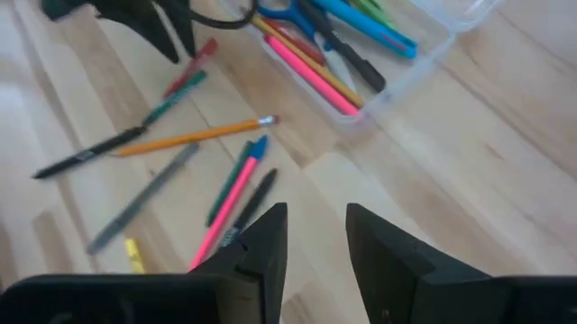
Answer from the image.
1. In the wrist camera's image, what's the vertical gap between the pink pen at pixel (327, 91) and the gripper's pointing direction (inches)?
0.9 in up
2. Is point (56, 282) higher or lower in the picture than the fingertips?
lower
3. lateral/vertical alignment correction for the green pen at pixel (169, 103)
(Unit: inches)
5.6 in to the left; 0.3 in up
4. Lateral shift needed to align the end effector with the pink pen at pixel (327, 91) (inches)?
1.0 in to the right
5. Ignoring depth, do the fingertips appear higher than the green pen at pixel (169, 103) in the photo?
no
